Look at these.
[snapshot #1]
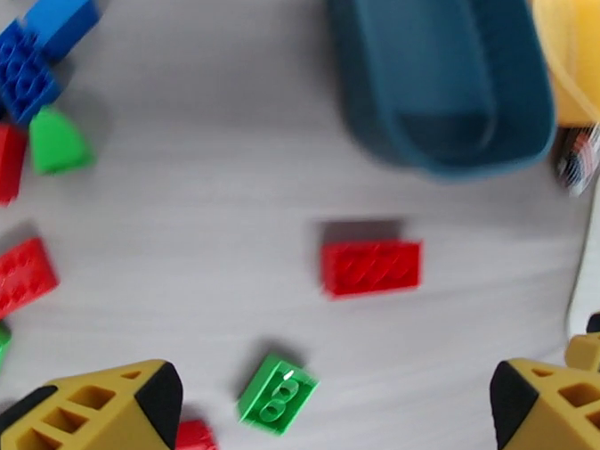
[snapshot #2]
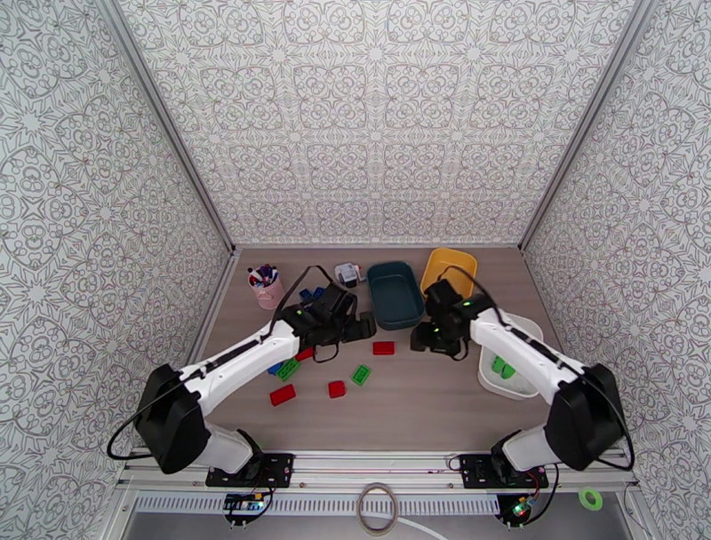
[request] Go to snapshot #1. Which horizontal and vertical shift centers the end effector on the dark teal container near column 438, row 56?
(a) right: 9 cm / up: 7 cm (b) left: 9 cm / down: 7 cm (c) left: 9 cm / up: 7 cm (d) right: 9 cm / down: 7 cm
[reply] a
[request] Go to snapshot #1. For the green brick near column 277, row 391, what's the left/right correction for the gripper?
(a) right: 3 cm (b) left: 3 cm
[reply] b
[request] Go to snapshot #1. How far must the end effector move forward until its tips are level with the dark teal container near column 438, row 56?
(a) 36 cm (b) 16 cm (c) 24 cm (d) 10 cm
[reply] c
